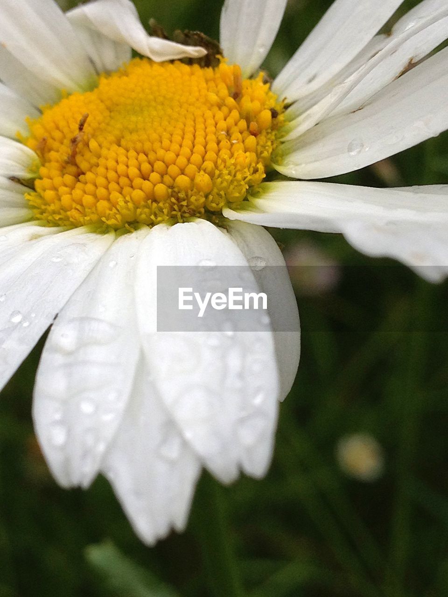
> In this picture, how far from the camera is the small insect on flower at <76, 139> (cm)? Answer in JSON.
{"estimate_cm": 6.6}
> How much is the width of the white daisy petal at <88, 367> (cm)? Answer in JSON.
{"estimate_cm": 0.5}
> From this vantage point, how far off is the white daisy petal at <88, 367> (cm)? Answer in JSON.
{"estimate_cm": 5.3}
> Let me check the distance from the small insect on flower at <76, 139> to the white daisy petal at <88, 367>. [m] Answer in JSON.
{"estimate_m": 0.019}
